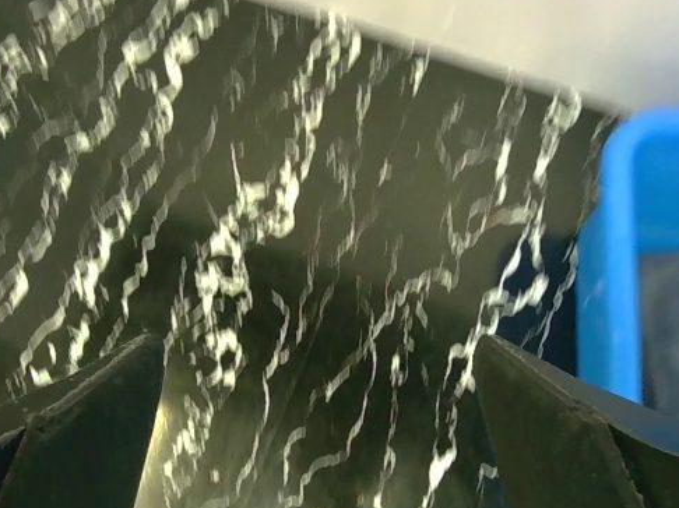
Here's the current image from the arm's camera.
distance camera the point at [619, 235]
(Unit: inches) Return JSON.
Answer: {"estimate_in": 13.0}
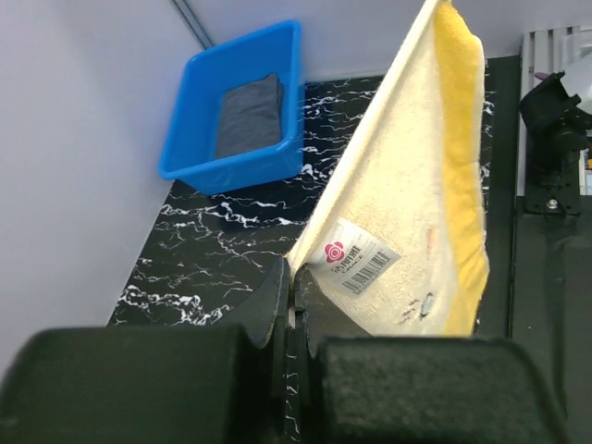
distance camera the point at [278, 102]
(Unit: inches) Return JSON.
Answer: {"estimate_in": 34.6}
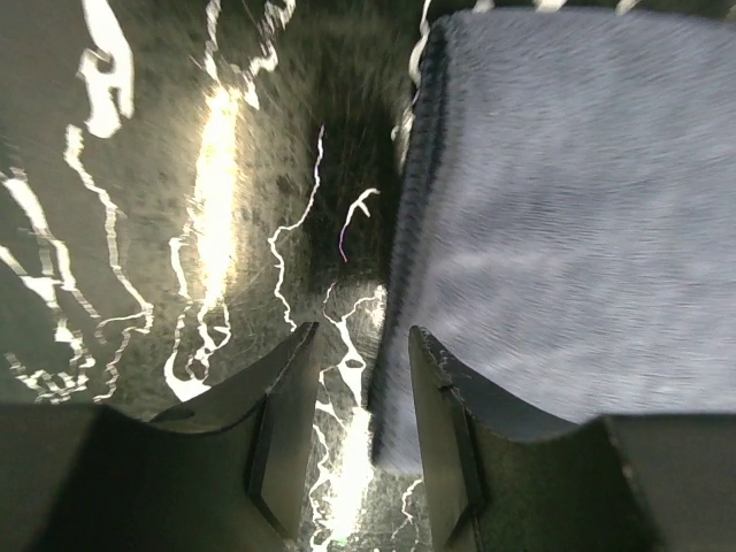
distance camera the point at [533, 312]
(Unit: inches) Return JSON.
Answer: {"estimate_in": 6.9}
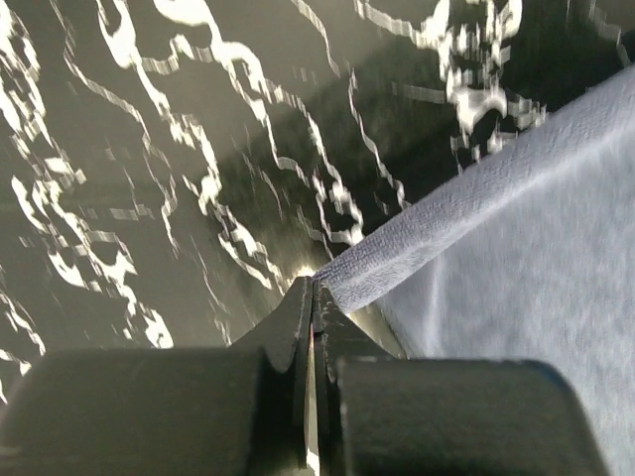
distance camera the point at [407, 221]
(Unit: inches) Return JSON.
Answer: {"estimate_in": 6.0}
